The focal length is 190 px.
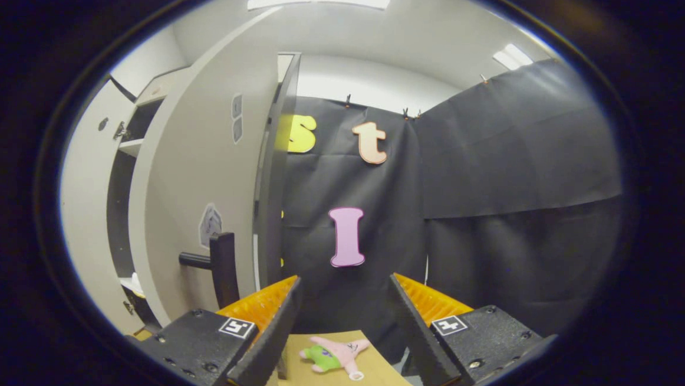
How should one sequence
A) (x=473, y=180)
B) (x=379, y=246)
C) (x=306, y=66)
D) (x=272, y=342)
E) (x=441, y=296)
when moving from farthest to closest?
(x=306, y=66) > (x=379, y=246) > (x=473, y=180) > (x=441, y=296) > (x=272, y=342)

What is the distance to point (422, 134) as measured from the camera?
980 millimetres

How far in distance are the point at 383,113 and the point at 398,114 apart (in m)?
0.109

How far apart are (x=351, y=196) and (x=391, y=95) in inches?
33.20

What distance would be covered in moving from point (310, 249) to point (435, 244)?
1.954ft

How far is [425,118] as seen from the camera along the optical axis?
0.966m

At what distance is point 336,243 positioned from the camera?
776 mm

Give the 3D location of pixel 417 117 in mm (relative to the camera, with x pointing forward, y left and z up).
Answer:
(1031, -467, 539)

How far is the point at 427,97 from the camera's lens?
1.148 m

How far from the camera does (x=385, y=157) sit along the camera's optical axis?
92.7 centimetres

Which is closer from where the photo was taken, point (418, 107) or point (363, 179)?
point (363, 179)

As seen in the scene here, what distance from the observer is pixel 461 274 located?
2.112 feet

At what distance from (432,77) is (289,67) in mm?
1553

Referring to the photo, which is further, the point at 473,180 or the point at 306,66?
the point at 306,66

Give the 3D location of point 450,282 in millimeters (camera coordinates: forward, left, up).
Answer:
(689, -512, -465)

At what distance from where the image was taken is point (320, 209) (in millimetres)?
797

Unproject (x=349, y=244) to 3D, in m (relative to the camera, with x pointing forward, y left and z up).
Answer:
(0.782, -0.032, -0.247)

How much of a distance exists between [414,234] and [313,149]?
2.230 ft

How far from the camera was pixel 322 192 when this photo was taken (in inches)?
31.92

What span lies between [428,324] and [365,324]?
966 mm

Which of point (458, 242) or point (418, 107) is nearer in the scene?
point (458, 242)

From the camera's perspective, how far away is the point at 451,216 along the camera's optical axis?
0.741 m

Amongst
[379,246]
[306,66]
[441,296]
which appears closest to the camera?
[441,296]
